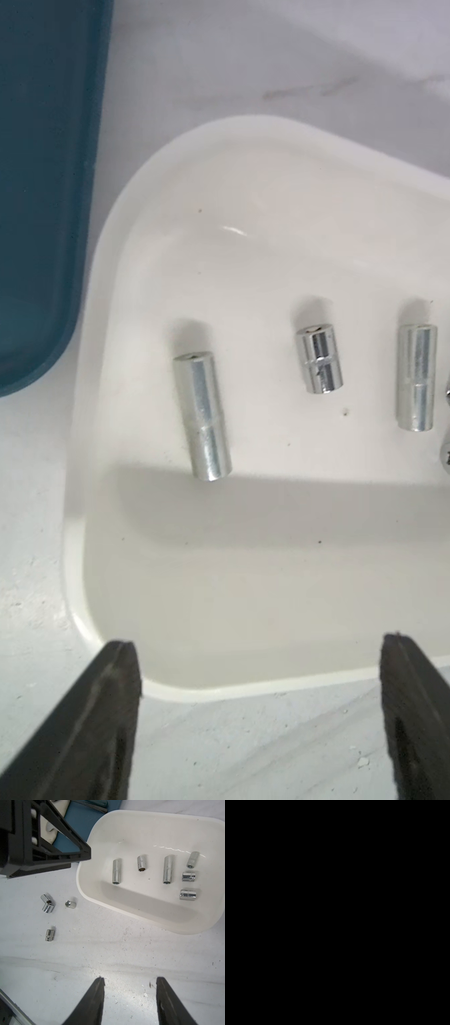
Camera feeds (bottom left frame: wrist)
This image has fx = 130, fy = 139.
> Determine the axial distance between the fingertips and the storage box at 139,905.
About 178 millimetres.
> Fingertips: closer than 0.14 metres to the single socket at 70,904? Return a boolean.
False
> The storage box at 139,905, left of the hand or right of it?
My answer: right.
